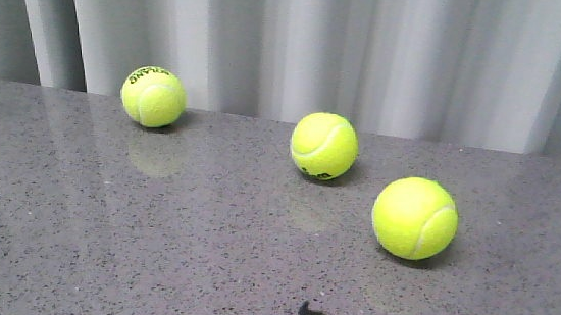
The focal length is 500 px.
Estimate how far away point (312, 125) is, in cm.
48.1
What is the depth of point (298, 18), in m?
0.569
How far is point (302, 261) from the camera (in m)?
0.402
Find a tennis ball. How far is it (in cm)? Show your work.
Position in the image: (413, 211)
Opposite edges: (372, 218), (457, 218)
Size in the image = 457 − 372 = 85 px
Actual size ≈ 6.5 cm
Distance = focal length × actual size / size in the image = 500 × 6.5 / 85 = 38.2 cm
